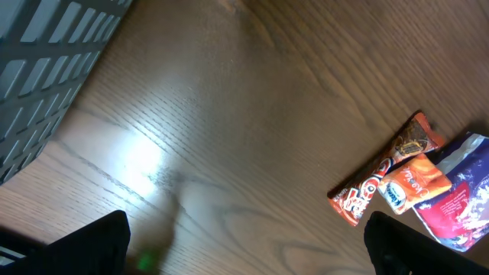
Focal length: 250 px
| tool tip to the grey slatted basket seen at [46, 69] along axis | 8.3 cm |
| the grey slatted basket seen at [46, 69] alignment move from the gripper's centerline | left 12.2 cm and up 4.4 cm |
